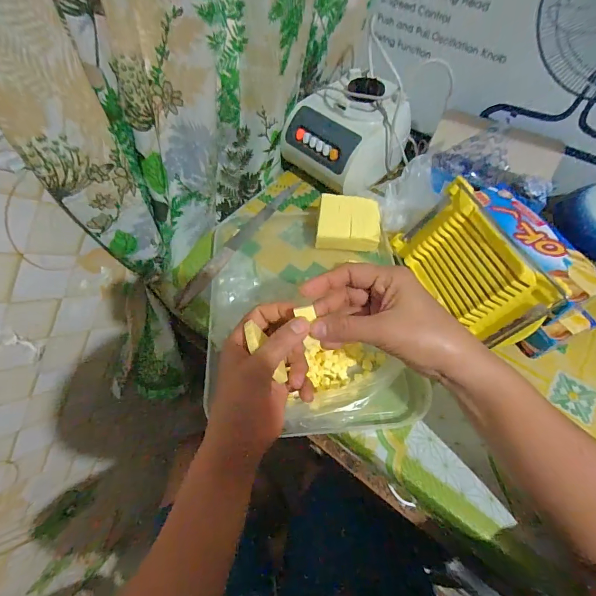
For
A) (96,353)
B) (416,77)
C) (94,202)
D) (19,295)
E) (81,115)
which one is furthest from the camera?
(416,77)

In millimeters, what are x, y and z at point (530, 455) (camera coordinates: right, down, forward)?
(177, 120, 272)

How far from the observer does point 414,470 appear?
0.357 meters

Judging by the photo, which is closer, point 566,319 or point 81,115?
point 81,115

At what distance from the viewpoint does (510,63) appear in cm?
46.8

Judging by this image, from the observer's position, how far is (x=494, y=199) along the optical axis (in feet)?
1.473

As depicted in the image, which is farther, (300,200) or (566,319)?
(300,200)

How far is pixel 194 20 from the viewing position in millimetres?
287

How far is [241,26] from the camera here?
0.388 metres

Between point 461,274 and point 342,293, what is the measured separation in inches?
7.59

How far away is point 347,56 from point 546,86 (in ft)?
0.950

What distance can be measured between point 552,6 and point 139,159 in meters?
0.496

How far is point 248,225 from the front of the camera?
51.8cm

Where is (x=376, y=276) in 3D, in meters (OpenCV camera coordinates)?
(0.062, -0.017, 0.280)

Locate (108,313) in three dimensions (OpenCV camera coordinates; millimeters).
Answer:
(-246, 21, 463)

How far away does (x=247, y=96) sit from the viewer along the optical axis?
1.460 ft

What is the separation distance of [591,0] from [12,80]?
562 millimetres

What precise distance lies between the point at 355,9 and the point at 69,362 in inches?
24.45

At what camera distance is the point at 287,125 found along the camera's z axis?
1.790 feet

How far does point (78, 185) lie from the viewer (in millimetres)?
274

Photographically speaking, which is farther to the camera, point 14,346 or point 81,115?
point 14,346

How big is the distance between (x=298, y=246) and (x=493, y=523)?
15.11 inches

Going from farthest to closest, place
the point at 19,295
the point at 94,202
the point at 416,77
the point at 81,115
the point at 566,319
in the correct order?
the point at 416,77
the point at 566,319
the point at 19,295
the point at 94,202
the point at 81,115
